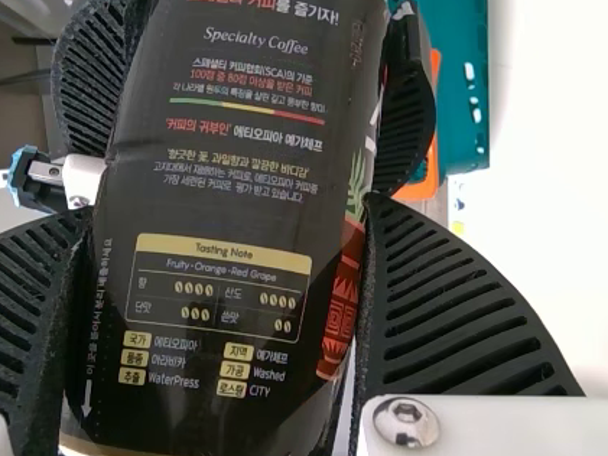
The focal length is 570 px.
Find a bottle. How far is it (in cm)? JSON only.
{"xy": [205, 371], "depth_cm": 9.6}
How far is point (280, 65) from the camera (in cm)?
10.5
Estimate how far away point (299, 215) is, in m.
0.10
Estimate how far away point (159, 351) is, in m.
0.10
